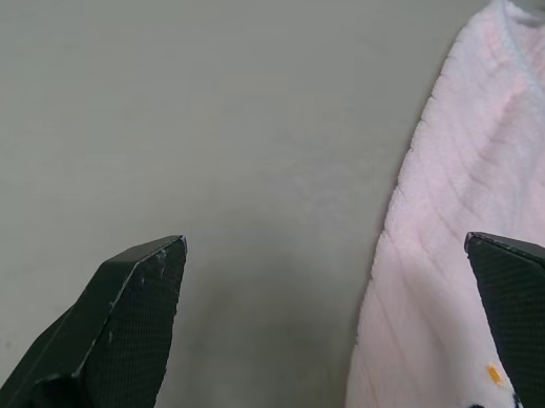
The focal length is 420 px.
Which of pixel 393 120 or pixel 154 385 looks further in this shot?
pixel 393 120

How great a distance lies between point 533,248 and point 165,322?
0.08 m

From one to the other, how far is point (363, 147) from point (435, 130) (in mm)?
47

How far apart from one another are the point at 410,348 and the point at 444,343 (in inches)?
0.54

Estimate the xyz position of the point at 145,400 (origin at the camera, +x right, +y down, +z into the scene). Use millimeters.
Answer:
(-23, 35, 74)

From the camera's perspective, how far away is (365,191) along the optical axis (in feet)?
0.66

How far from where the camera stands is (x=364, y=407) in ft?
0.44

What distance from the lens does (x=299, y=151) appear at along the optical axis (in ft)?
0.72

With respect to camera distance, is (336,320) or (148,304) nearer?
(148,304)

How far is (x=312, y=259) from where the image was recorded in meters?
0.17

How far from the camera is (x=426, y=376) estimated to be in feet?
0.46

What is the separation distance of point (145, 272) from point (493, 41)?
344 millimetres

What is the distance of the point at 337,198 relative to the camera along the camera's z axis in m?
0.20

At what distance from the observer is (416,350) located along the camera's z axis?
14.7 cm

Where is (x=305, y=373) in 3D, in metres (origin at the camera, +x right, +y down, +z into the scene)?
(0.011, 0.058, 0.140)

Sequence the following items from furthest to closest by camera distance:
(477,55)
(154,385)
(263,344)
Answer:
(477,55), (263,344), (154,385)

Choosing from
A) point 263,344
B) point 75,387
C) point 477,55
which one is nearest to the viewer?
point 75,387

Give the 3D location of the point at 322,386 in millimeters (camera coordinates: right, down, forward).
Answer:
(17, 62, 138)

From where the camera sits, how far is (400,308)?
6.22 inches

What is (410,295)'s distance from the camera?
0.16m

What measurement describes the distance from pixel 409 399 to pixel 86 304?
114 mm

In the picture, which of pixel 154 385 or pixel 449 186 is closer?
pixel 154 385

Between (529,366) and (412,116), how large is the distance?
19.8cm
